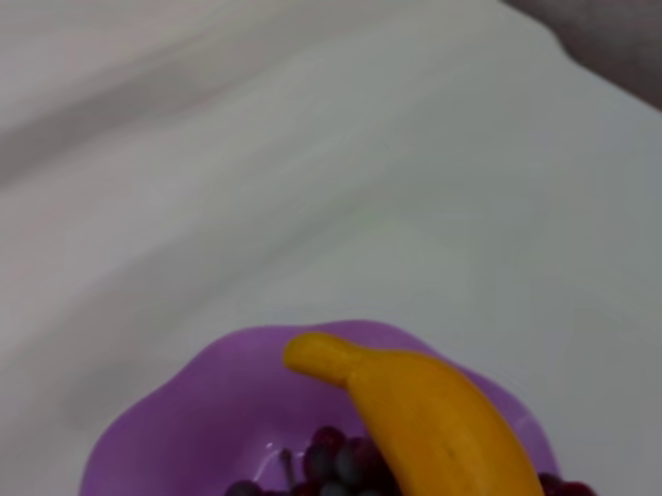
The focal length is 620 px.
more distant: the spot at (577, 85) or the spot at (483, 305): the spot at (577, 85)
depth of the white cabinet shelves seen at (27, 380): no white cabinet shelves in view
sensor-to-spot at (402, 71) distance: 53.6 centimeters
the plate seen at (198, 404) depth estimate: 30.9 centimeters
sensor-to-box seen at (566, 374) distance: not in the image
